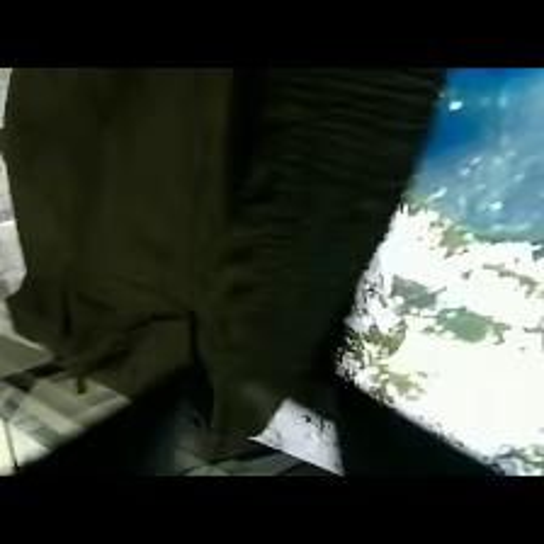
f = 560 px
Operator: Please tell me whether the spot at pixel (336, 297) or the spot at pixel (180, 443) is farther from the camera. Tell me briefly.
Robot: Looks like the spot at pixel (336, 297).
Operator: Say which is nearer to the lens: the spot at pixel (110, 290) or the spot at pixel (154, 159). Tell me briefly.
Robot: Going with the spot at pixel (154, 159).
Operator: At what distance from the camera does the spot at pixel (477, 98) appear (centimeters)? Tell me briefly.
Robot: I'd estimate 20.8cm.
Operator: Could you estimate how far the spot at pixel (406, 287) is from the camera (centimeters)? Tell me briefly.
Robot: About 24.7cm.
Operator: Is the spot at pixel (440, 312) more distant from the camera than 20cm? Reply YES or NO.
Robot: YES.
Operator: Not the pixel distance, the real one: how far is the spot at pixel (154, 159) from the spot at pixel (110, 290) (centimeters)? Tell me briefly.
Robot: I'd say 12.6cm.
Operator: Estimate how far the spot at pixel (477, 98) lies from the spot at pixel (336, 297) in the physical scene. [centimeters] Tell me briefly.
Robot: I'd say 12.1cm.
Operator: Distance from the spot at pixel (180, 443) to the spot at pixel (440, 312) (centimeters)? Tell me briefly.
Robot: ~14.4cm
